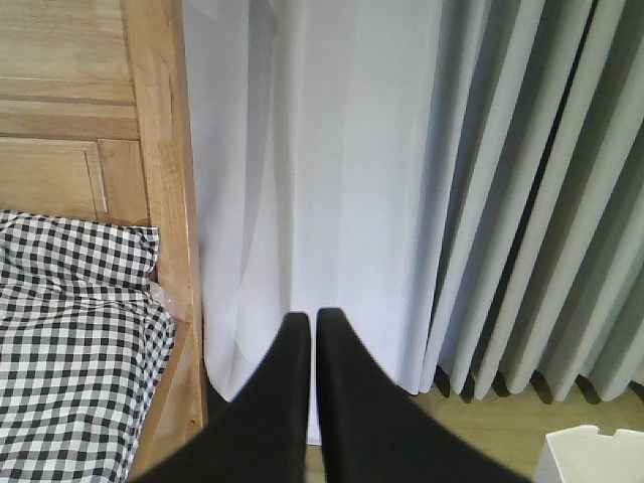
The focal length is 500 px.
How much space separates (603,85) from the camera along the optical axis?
95.5cm

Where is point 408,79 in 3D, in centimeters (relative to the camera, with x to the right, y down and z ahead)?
(15.4, -22.8, 80.9)

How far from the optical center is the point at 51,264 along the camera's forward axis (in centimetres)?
76.0

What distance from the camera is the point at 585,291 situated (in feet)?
3.81

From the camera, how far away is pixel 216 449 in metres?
0.07

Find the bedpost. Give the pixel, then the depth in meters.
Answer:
(166, 202), 0.785 meters

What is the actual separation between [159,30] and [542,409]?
1.24 meters

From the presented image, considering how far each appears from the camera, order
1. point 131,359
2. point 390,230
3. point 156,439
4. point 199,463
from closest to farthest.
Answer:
point 199,463
point 131,359
point 156,439
point 390,230

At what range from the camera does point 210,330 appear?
965mm

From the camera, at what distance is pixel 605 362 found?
4.179 ft

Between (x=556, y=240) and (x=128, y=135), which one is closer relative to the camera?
(x=128, y=135)

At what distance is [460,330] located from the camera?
121.1cm

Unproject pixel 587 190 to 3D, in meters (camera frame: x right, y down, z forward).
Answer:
(0.546, -0.062, 1.011)

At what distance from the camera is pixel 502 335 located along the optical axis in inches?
46.17

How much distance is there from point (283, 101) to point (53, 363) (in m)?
0.49

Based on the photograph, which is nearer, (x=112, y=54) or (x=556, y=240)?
(x=112, y=54)

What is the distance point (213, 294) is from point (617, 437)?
0.67m

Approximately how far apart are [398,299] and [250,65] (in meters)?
0.51
